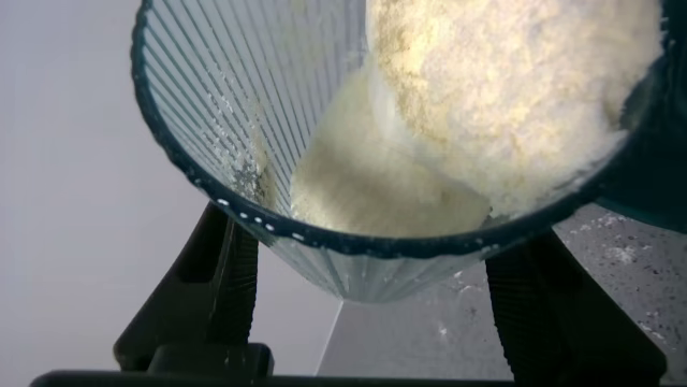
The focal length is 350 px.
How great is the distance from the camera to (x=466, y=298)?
382mm

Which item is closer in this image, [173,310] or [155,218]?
[173,310]

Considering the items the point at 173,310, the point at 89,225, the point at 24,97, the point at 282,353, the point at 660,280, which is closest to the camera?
the point at 173,310

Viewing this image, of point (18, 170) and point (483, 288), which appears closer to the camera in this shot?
point (483, 288)

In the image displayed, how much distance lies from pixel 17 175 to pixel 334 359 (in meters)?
0.74

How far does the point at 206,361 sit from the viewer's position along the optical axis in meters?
0.06

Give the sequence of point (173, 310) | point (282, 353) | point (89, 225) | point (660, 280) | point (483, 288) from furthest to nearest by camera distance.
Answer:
point (282, 353) → point (89, 225) → point (483, 288) → point (660, 280) → point (173, 310)

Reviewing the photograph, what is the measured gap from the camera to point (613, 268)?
9.15 inches

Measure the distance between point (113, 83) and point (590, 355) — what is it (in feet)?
1.99

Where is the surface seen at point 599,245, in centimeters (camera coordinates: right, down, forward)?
(18.4, 3.7, 24.1)

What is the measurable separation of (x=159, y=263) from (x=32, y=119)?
0.991 feet

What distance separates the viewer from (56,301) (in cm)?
62.6

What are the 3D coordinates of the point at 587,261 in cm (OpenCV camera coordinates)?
(18.2, 5.0, 24.9)

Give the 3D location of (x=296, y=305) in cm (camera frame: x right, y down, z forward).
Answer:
(-8.7, 24.7, 75.4)

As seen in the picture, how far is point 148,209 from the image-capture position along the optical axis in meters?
0.59

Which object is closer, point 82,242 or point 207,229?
point 207,229

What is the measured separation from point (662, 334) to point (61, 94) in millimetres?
684

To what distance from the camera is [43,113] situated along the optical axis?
484 millimetres

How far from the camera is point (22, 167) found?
0.51 m

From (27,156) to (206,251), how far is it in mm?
591

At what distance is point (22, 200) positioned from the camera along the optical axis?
530 mm

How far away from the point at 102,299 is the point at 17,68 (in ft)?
1.37

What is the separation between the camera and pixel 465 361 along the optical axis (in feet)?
1.28
